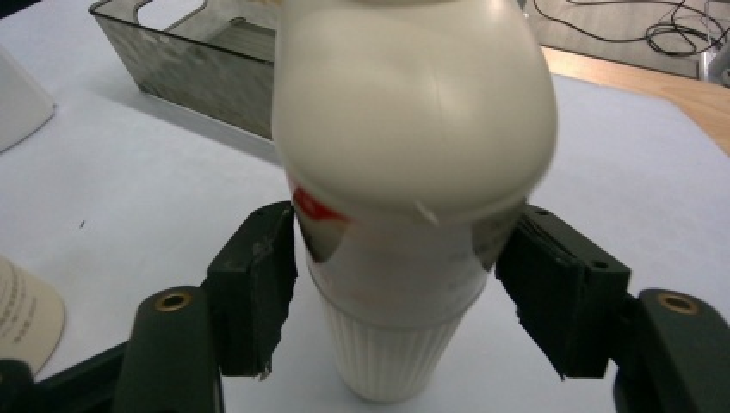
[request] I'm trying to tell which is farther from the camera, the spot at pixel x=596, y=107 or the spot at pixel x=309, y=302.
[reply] The spot at pixel x=596, y=107
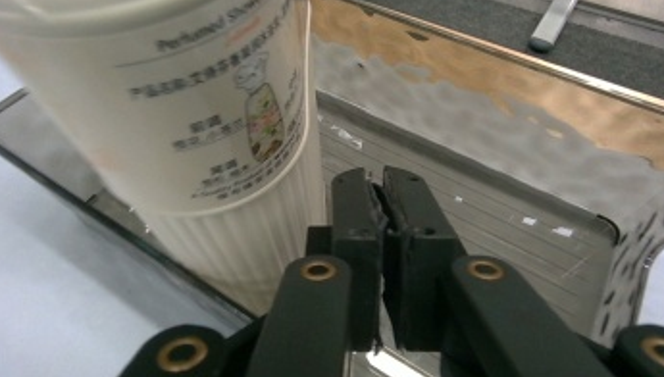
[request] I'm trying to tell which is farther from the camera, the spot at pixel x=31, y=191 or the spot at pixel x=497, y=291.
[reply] The spot at pixel x=31, y=191
